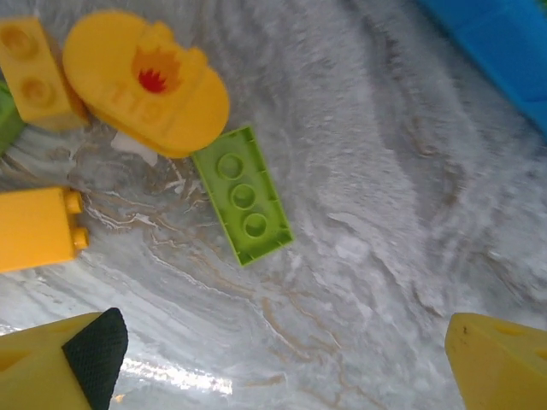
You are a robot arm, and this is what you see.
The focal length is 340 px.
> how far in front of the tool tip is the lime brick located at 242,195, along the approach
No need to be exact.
9 centimeters in the pointing direction.
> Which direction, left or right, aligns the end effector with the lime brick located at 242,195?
Hmm, left.
